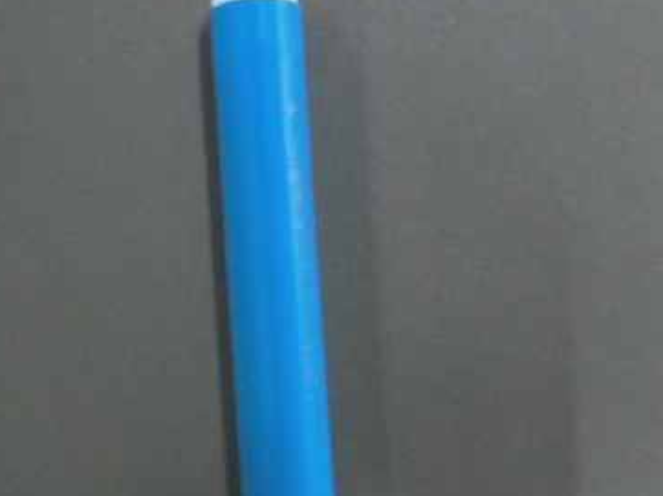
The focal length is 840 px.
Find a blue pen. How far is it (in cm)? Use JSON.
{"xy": [259, 57], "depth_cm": 14.0}
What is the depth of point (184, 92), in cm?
15.3
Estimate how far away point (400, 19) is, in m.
0.16
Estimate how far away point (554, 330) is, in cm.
15.2
